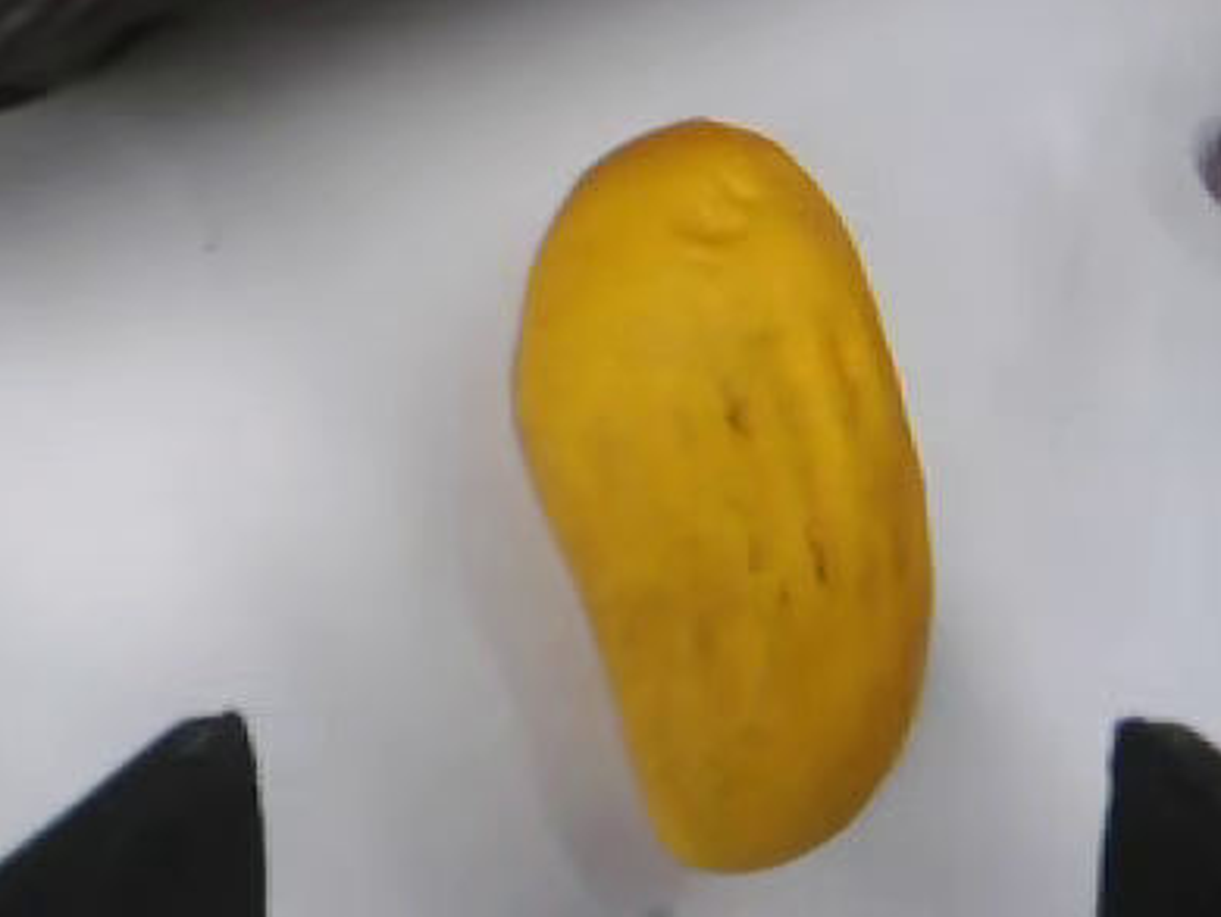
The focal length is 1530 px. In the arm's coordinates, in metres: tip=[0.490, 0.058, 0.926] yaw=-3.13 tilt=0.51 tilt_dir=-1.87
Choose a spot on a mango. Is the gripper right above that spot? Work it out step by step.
Mango: at (721, 452)
Spot straight below the gripper: (517, 711)
Gap right in the picture ≈ 0.024 m
Gap up in the picture ≈ 0.042 m
Picture right, in the arm's axes = (cos(yaw), sin(yaw)) = (cos(-3.13), sin(-3.13)) = (-1.000, -0.012)
Picture up, in the arm's axes = (-sin(yaw), cos(yaw)) = (0.012, -1.000)
Move = gap right × picture right + gap up × picture up = 0.024 × (-1.000, -0.012) + 0.042 × (0.012, -1.000) = (-0.023, -0.042) m
New position = tip + move = (0.490, 0.058) + (-0.023, -0.042) = (0.467, 0.016) m
Distance to move = √((-0.023)² + (-0.042)²) = 0.048 m
Lined up (within 0.02 m)? 0.048 ≥ 0.02, so no
